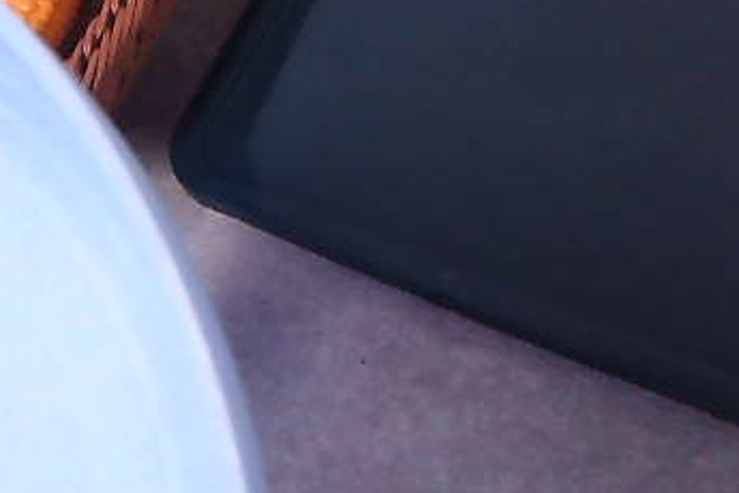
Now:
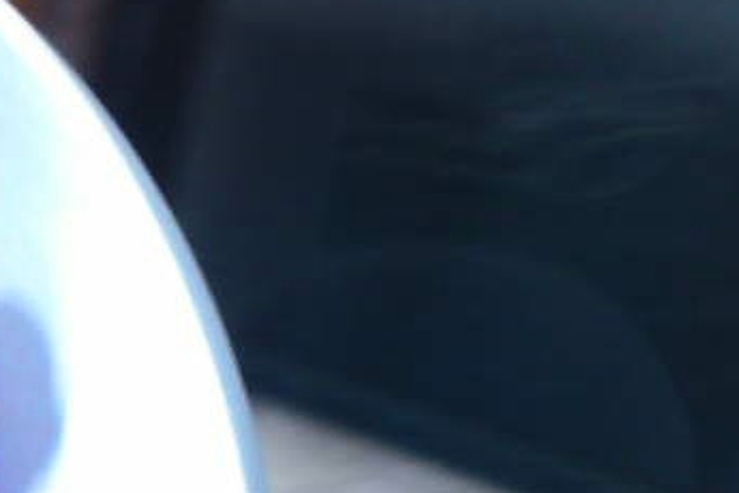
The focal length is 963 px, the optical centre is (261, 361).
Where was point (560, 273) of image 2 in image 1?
[590, 208]
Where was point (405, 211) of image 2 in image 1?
[490, 155]
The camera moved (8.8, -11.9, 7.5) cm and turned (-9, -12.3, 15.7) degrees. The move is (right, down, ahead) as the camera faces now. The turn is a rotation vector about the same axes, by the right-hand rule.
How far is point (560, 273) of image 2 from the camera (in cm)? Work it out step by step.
Match in image 1: (590, 208)
Lens distortion: small
Without the rotation = (590, 208) rotated by (9, 12.3, -15.7) degrees = (777, -105)
Disparity in y = -105 - 273 = -378 px
Pixels from centre = -105 - 361 = -466 px
Depth = (focal length * move down - pixels from centre * move ahead) / disparity = (963 * (-11.9) - (-466) * 7.5) / (-378) = (-11459.7 - (-3495)) / (-378) = -7964.7 / (-378) = 21.1 cm
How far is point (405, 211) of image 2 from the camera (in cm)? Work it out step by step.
Match in image 1: (490, 155)
Lens distortion: small
Without the rotation = (490, 155) rotated by (9, 12.3, -15.7) degrees = (644, -124)
Disparity in y = -124 - 211 = -335 px
Pixels from centre = -124 - 361 = -485 px
Depth = (focal length * move down - pixels from centre * move ahead) / disparity = (963 * (-11.9) - (-485) * 7.5) / (-335) = (-11459.7 - (-3637.5)) / (-335) = -7822.2 / (-335) = 23.3 cm
